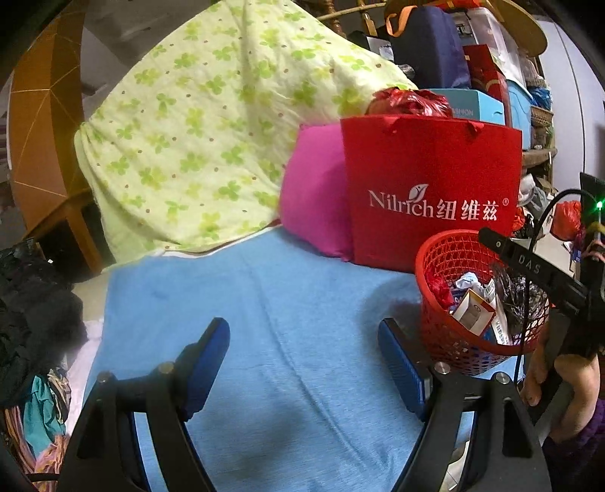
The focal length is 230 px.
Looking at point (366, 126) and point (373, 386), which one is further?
point (366, 126)

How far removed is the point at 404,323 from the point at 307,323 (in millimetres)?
178

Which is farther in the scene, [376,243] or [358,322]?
[376,243]

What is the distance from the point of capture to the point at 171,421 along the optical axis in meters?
0.049

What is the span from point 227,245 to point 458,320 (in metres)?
0.803

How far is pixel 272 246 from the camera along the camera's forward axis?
2.387 feet

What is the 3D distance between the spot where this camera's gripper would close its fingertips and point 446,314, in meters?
0.179

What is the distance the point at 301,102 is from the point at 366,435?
90.5cm

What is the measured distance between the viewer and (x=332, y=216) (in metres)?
0.547

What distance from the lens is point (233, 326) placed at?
0.450 meters

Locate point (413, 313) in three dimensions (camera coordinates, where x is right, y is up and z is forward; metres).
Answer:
(0.204, -0.099, 0.379)

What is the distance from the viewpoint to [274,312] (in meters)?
0.460

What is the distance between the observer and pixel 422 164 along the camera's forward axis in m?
0.309

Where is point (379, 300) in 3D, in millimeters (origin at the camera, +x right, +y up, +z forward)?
(152, -79, 432)

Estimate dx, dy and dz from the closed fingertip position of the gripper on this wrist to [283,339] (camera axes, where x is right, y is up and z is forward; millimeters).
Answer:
(-32, -107, 265)

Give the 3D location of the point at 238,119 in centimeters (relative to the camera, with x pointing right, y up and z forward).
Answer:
(-28.8, 63.8, 89.1)

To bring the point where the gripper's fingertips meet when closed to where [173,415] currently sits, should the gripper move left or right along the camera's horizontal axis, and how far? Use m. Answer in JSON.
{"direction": "left", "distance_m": 0.039}

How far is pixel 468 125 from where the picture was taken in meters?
0.234

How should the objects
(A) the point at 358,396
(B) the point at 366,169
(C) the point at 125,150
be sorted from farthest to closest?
(C) the point at 125,150 → (B) the point at 366,169 → (A) the point at 358,396

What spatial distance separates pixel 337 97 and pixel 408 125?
45.5 centimetres

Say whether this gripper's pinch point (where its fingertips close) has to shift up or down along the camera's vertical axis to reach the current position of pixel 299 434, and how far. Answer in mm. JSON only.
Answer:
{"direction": "down", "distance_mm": 197}

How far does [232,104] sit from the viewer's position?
0.855m

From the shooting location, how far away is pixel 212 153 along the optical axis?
91.7 centimetres

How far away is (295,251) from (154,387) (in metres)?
0.610

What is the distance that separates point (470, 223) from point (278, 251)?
515 millimetres

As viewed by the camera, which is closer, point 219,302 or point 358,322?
point 358,322

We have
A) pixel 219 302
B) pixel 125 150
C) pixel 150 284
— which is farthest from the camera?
pixel 125 150
